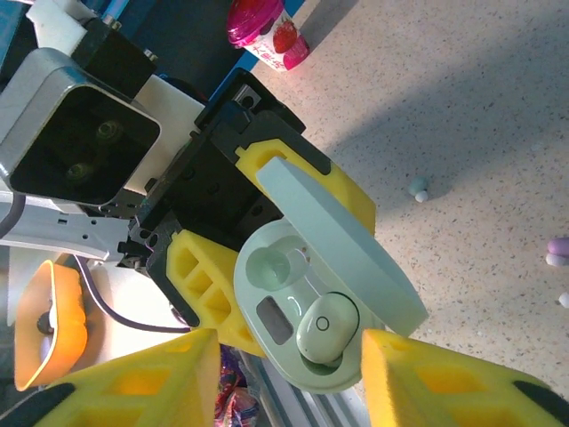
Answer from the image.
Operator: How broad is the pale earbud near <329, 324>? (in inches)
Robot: 0.6 in
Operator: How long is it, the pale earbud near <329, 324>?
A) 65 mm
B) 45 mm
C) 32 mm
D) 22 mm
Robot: D
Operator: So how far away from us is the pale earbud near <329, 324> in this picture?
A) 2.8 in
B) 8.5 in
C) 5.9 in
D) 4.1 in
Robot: D
